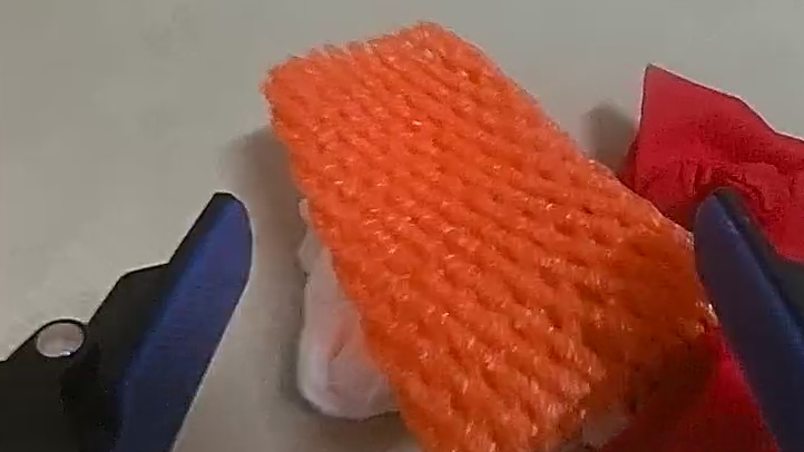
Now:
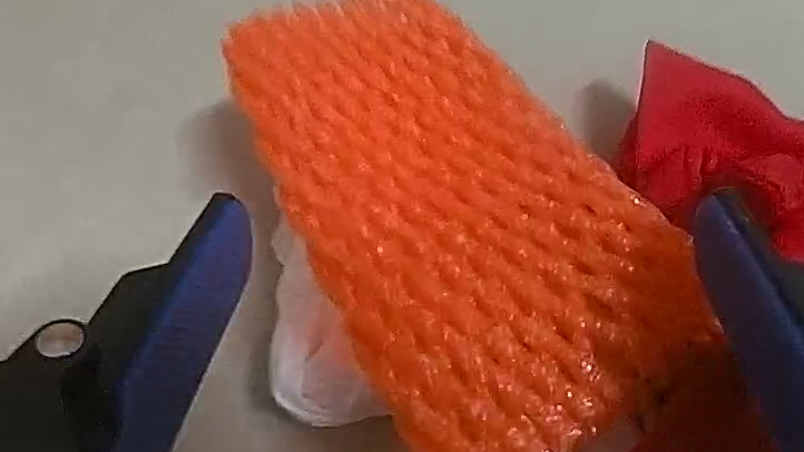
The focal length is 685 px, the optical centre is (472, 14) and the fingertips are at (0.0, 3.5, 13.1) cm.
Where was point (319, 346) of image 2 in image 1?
[342, 347]
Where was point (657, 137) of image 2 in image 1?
[656, 153]
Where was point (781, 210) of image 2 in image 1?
[762, 212]
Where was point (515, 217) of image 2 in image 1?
[516, 220]
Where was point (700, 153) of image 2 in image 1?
[695, 167]
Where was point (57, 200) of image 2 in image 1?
[89, 220]
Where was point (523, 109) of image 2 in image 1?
[534, 125]
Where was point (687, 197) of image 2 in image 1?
[684, 202]
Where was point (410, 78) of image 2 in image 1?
[430, 104]
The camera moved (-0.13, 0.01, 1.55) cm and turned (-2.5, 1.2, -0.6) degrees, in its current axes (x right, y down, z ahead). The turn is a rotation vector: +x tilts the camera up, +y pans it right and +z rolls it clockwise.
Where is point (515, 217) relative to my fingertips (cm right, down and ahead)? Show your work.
Same point in image 1: (516, 220)
Lens distortion: too large to triangulate
Estimated depth: about 13.2 cm
Right of the camera = (x - centre x) * depth / focal length = (515 - 472) * 13.2 / 685 = 0.8 cm
Down from the camera = (y - centre y) * depth / focal length = (217 - 14) * 13.2 / 685 = 3.9 cm
From the fingertips = (right, down, depth) - fingertips = (0.8, 3.9, 13.2) - (0.0, 3.5, 13.1) = (0.8, 0.4, 0.1) cm
Between the fingers? yes
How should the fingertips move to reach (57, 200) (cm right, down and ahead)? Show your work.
Same point in image 1: (89, 220)
Lens distortion: too large to triangulate
Estimated depth: about 18.7 cm
Right of the camera: about -13.5 cm
Down from the camera: about 6.1 cm
From the fingertips = (right, down, depth) - fingertips = (-13.5, 6.1, 18.7) - (0.0, 3.5, 13.1) = (-13.5, 2.6, 5.6) cm
Between the fingers? no
